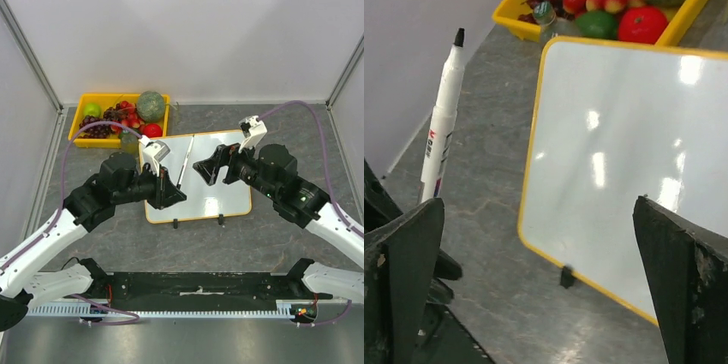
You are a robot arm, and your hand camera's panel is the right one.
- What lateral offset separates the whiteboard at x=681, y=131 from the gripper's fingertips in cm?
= 13.5 to the right
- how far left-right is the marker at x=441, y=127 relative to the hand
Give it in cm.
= 4.1 to the left
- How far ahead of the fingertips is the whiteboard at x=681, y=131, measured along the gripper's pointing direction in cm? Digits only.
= 14.2
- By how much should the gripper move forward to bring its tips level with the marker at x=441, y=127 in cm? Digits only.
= 2.5
